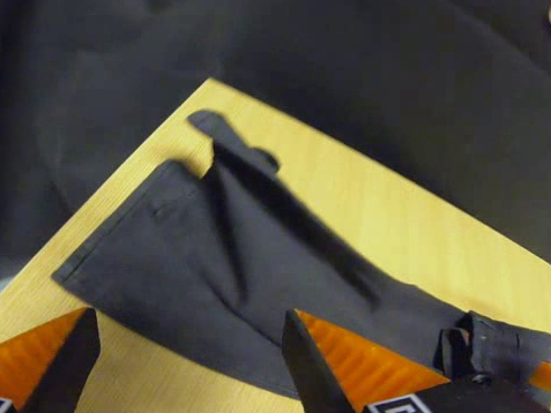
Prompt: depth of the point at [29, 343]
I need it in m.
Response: 0.100

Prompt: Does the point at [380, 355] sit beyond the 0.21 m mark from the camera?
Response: no

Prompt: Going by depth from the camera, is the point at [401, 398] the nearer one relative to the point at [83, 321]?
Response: yes

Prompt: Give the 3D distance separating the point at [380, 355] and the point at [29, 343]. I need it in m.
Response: 0.121

